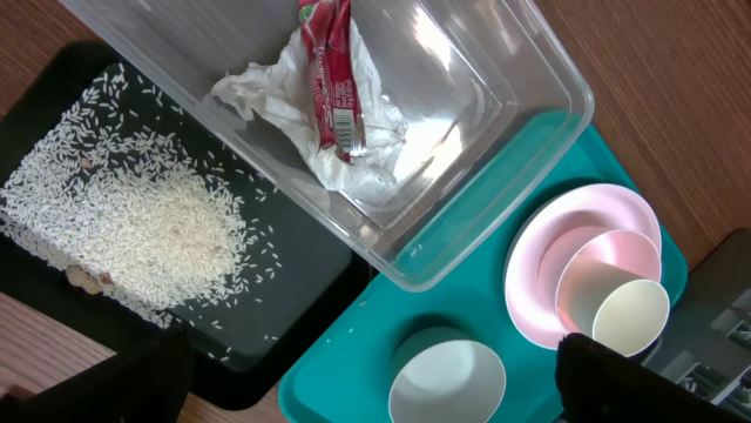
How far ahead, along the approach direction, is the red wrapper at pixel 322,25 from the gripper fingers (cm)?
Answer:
22.5 centimetres.
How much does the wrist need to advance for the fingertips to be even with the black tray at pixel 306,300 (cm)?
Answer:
21.7 centimetres.
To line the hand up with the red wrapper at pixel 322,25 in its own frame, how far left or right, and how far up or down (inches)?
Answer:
Left by 1.5 inches, up by 2.9 inches.
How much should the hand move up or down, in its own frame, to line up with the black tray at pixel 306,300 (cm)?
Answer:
Down by 16.1 centimetres.
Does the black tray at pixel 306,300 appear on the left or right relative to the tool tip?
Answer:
Left.
